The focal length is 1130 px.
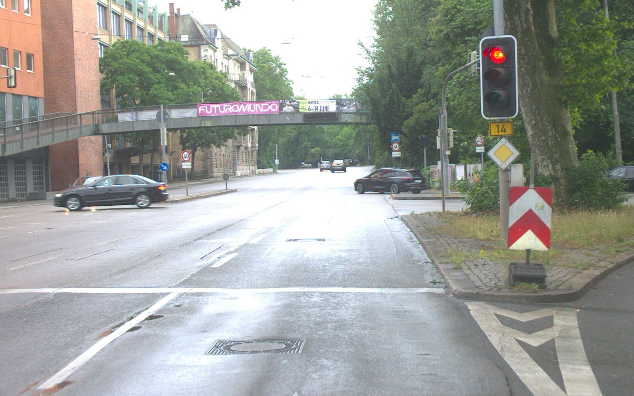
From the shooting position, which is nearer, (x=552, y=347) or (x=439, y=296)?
(x=552, y=347)

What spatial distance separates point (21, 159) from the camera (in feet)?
251

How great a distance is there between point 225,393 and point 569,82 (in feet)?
83.1

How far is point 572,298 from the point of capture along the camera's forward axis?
1286 centimetres

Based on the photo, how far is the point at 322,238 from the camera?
79.1 feet

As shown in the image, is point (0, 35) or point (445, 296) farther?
point (0, 35)

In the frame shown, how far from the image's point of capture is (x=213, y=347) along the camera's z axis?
9639mm

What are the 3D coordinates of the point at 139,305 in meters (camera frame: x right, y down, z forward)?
(-1.97, 1.24, 12.69)

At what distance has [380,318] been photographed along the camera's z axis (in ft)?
37.7

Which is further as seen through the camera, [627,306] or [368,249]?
[368,249]

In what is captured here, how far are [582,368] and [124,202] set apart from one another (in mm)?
38778

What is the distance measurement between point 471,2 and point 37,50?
105ft

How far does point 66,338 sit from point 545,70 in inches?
909

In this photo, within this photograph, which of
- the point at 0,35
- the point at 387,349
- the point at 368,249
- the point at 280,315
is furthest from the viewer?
the point at 0,35

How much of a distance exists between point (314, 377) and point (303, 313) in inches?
141

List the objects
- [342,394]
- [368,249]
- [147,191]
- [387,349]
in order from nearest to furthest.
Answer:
1. [342,394]
2. [387,349]
3. [368,249]
4. [147,191]

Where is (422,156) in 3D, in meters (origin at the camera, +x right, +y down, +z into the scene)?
(6.78, -2.37, 71.50)

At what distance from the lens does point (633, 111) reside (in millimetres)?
65414

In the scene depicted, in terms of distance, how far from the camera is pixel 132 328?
10.6 meters

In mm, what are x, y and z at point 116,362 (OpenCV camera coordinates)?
(-1555, 1309, 8868)

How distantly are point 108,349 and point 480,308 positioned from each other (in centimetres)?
443

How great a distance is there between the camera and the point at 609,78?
32.6 meters

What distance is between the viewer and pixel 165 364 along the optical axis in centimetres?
882
